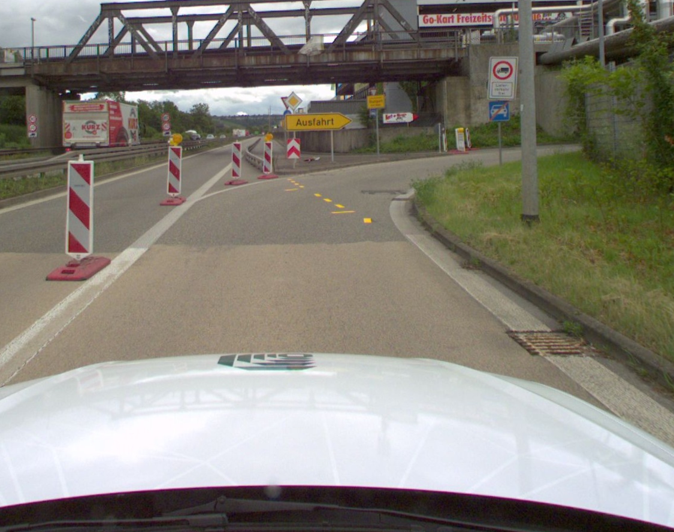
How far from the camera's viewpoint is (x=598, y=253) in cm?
649

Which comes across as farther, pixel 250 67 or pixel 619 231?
pixel 250 67

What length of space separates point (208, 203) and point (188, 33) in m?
38.1

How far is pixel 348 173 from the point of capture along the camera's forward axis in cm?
2121

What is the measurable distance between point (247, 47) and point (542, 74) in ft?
74.6

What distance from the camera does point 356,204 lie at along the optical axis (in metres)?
12.7

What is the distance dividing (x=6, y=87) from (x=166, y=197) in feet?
112

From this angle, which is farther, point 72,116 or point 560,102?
point 72,116

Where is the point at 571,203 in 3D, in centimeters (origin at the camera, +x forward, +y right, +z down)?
(1018, 377, -108)

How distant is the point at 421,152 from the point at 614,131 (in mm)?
16205

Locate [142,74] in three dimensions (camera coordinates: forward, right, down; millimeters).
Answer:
(39497, -14318, -13574)

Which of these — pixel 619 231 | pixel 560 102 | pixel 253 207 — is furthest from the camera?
pixel 560 102

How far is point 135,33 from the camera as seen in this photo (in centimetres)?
3970

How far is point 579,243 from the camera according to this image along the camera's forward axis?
22.0 ft

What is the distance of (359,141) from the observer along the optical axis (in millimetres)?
40194

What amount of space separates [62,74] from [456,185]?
119 feet

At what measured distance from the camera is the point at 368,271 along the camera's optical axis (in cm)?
663

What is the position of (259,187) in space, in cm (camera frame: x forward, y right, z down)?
(1632, -226, -216)

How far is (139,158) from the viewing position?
26559 mm

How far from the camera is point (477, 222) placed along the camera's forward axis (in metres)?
8.44

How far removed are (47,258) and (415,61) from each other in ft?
123

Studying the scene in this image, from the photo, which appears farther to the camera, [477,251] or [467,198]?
[467,198]

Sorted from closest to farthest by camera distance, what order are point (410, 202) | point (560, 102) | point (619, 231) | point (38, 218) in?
point (619, 231)
point (38, 218)
point (410, 202)
point (560, 102)
